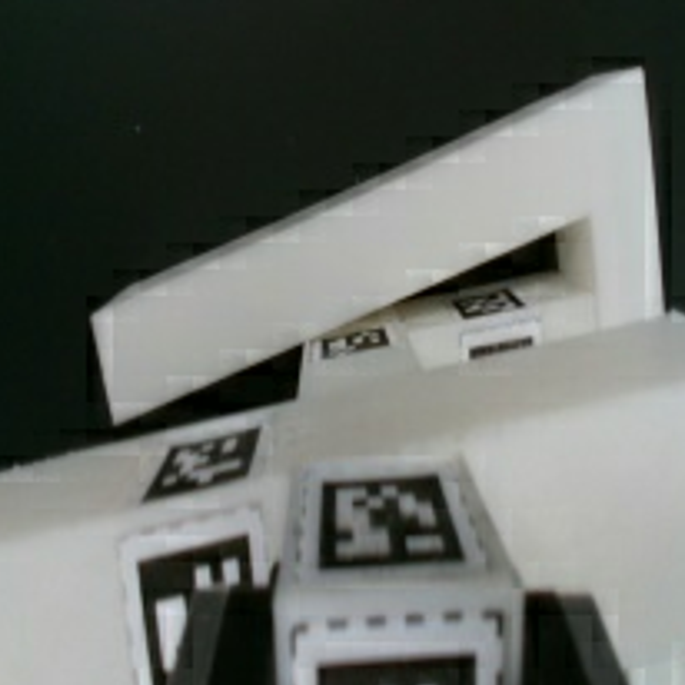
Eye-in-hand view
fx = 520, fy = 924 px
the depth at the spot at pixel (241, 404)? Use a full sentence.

The distance from the camera to the spot at pixel (241, 404) is 19.1 cm.

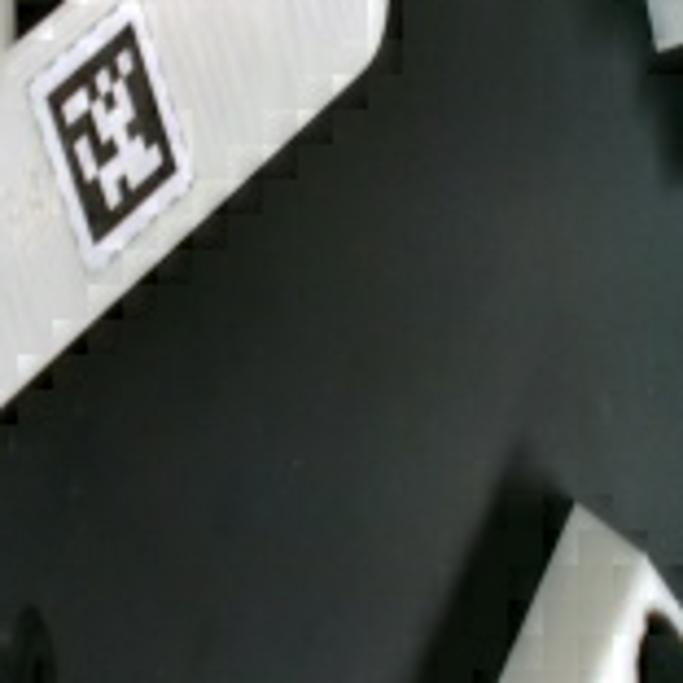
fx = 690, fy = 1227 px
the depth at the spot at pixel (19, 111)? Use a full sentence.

The distance from the camera to the spot at pixel (19, 111) is 13.9 cm.

